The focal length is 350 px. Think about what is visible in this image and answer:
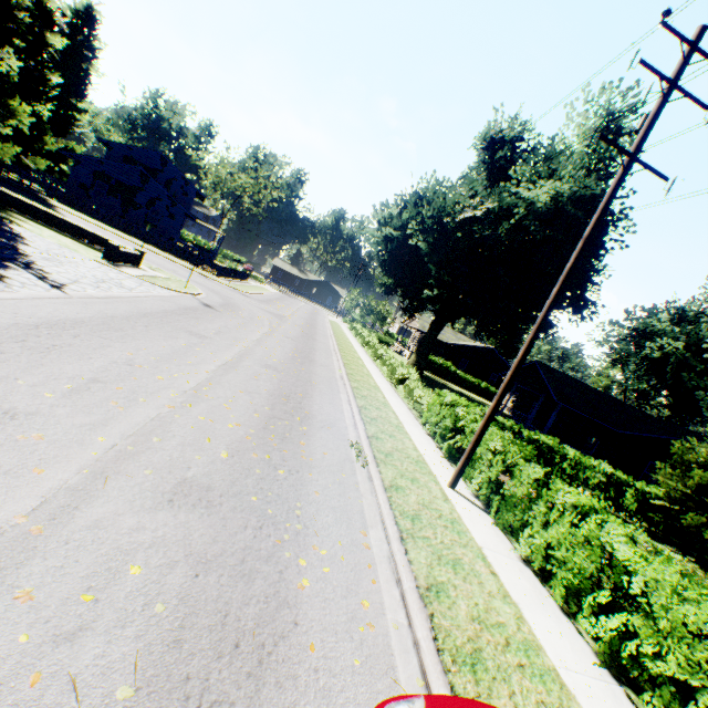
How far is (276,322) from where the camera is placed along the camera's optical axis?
78.9 ft

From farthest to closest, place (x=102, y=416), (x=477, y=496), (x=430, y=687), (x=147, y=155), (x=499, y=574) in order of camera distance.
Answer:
(x=147, y=155)
(x=477, y=496)
(x=499, y=574)
(x=102, y=416)
(x=430, y=687)

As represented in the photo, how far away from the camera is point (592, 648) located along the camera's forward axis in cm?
542

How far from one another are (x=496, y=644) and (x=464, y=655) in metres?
0.71

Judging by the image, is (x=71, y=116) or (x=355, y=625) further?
(x=71, y=116)

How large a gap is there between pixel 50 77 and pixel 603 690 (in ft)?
163

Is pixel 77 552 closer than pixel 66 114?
Yes

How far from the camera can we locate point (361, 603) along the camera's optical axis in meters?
4.31

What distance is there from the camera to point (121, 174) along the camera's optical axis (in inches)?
1422

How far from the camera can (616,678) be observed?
5.01 metres

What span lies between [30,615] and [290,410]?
677cm

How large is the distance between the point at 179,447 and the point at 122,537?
1996mm

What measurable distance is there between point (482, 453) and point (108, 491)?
8.97 m

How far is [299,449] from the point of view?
24.5 feet

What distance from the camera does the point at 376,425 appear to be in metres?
11.5

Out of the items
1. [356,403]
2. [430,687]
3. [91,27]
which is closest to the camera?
[430,687]

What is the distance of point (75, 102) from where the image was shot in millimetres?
52719

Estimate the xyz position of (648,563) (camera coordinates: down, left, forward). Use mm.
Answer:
(3139, -4415, 5301)

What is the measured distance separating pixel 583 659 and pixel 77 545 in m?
6.66

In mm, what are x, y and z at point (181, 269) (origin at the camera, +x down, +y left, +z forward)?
(-6724, 13667, 28125)

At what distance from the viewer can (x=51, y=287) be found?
983 cm

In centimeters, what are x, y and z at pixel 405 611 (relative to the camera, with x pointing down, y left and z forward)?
(330, -66, 454)
